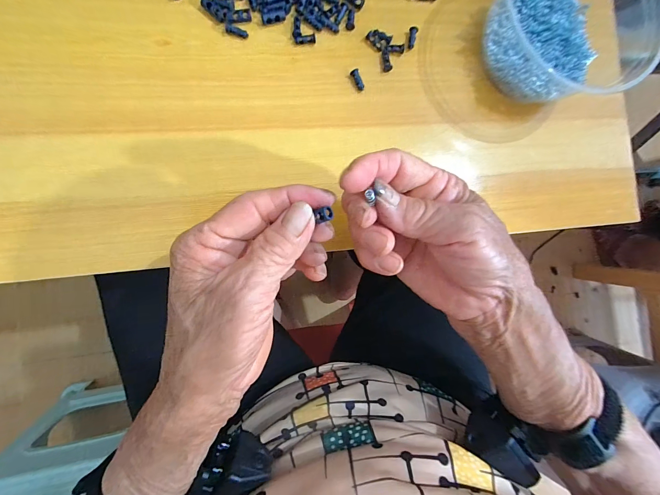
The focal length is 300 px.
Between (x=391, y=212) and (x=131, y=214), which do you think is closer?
(x=391, y=212)

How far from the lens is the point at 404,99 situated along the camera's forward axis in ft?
0.84

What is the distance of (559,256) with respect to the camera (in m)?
0.83

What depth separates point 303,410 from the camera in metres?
0.25

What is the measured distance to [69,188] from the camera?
20.9 centimetres

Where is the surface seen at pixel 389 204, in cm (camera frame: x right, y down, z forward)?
(3.3, -2.4, 16.3)

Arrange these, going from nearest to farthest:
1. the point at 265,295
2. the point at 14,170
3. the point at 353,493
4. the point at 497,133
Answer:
1. the point at 265,295
2. the point at 353,493
3. the point at 14,170
4. the point at 497,133

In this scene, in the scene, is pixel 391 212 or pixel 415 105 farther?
pixel 415 105

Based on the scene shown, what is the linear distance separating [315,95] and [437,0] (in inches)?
5.64

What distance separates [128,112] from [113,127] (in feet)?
0.05

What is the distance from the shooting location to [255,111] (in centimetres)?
23.1

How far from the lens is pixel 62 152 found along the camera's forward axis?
20.7 cm

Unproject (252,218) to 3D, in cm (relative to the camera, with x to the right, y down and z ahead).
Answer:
(-4.1, -1.5, 15.6)

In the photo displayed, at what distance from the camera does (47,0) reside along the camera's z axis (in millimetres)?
210

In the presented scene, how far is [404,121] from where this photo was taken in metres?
0.25

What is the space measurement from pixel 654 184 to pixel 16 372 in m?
1.74

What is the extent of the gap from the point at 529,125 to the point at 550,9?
3.60 inches

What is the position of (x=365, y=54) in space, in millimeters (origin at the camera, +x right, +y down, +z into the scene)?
(29, -160, 247)

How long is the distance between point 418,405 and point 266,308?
0.20 metres

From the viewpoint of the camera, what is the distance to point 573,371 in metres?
0.20

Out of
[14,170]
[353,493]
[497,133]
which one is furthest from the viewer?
[497,133]

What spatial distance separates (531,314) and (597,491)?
163 mm

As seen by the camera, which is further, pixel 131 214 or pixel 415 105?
pixel 415 105
